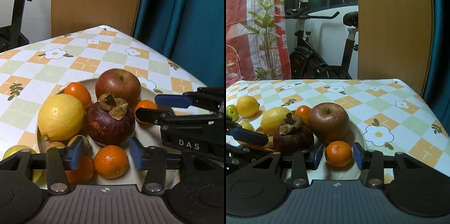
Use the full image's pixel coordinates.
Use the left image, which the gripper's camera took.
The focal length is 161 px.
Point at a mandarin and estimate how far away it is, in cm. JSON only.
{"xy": [110, 162], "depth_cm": 15.2}
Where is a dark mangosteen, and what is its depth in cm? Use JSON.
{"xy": [109, 124], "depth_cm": 16.9}
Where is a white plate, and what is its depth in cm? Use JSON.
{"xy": [144, 134], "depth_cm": 22.4}
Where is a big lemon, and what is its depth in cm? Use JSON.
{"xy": [61, 117], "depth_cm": 17.3}
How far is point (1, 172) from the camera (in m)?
0.060
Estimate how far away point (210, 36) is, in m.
0.328
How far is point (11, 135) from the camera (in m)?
0.199
